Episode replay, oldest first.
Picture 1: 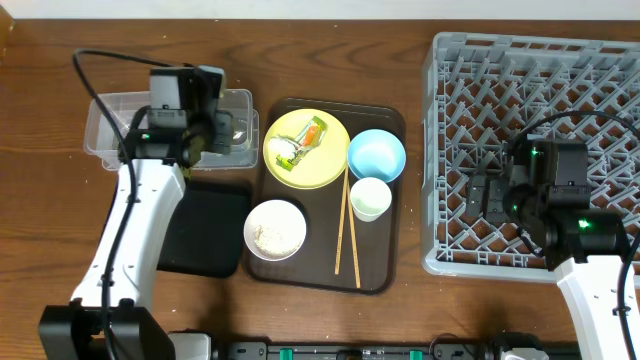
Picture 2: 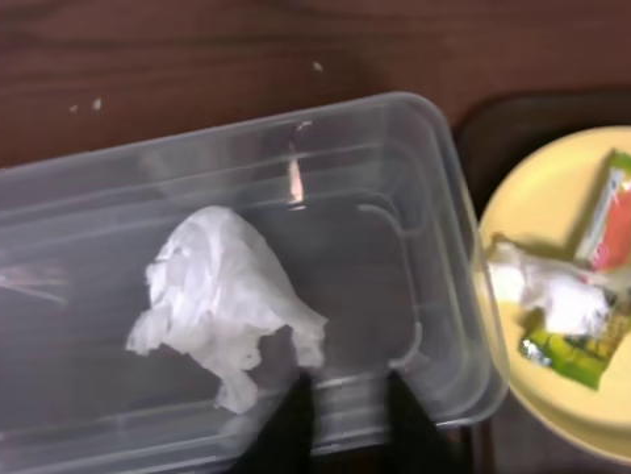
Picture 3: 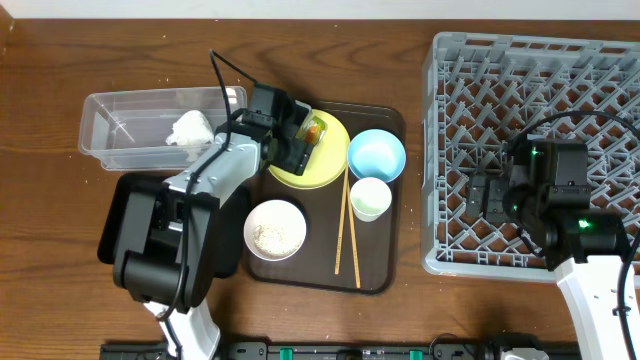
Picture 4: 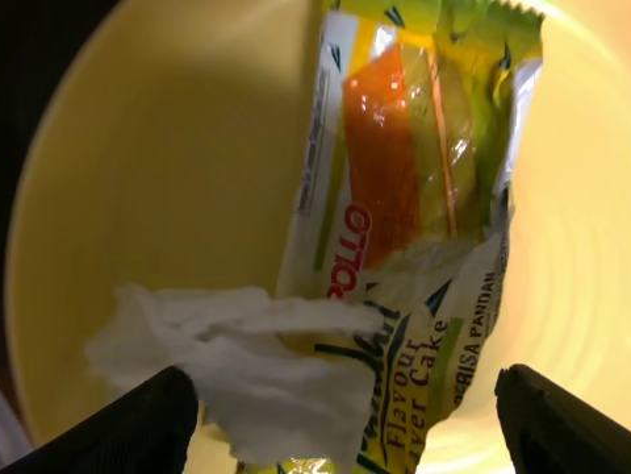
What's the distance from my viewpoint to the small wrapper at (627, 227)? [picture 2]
about 23.6 centimetres
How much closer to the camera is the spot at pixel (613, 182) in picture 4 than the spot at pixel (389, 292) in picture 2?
14.7 centimetres
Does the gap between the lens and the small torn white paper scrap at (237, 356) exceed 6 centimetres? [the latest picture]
yes
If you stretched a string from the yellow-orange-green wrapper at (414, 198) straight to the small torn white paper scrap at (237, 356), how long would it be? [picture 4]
about 5.3 centimetres
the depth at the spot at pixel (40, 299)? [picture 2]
about 28.9 centimetres
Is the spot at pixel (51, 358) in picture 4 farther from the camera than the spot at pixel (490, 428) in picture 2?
no
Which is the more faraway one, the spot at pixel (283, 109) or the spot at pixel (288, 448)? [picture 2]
the spot at pixel (283, 109)
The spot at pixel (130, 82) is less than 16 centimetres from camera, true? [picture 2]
no
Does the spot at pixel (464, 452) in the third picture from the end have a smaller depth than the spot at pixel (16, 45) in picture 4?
no
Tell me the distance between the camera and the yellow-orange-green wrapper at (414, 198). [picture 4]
about 9.7 centimetres
